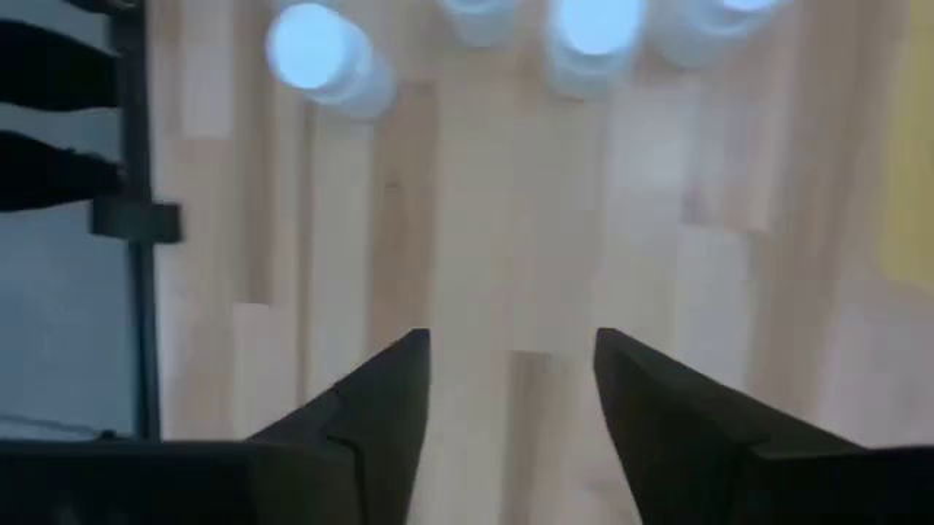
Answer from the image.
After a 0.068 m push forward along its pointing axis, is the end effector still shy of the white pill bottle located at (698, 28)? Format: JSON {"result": true}
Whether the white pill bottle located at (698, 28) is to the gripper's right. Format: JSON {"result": true}
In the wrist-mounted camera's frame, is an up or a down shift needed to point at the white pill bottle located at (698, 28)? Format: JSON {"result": "up"}
